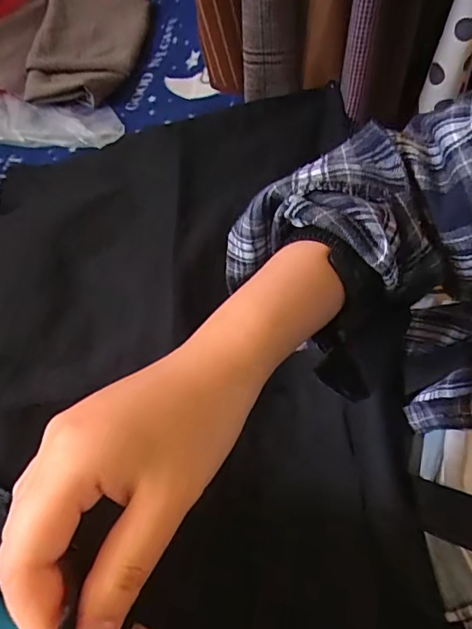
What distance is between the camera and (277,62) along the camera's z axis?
55.6 cm

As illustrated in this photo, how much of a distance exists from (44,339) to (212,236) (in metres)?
0.241

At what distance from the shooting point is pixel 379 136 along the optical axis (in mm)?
254

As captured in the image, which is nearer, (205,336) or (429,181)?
(205,336)

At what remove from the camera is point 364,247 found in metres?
0.233

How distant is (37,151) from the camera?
0.660m

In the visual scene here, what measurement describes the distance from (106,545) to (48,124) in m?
0.666

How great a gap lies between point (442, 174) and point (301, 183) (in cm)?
7.8

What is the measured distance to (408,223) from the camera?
246 mm

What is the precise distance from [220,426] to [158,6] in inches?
33.64

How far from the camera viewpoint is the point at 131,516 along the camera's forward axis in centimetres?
16.2

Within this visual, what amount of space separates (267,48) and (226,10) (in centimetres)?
6.1

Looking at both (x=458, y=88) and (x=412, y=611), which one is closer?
(x=412, y=611)

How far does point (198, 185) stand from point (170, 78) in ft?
0.748

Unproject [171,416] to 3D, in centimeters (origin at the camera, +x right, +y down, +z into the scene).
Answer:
(-2.4, 3.7, 17.2)

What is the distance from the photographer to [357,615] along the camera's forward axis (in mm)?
354

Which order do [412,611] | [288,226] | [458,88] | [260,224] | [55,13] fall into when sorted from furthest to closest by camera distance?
1. [55,13]
2. [458,88]
3. [412,611]
4. [260,224]
5. [288,226]

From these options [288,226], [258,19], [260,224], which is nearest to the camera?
[288,226]

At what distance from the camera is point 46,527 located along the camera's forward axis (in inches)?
5.85

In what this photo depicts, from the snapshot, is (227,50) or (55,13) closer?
(227,50)

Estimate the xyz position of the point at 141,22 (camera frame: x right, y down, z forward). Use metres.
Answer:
(-0.153, -0.476, 0.741)

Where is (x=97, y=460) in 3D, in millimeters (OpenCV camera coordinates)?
(-46, 49, 157)

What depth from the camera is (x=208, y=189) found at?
0.634 metres
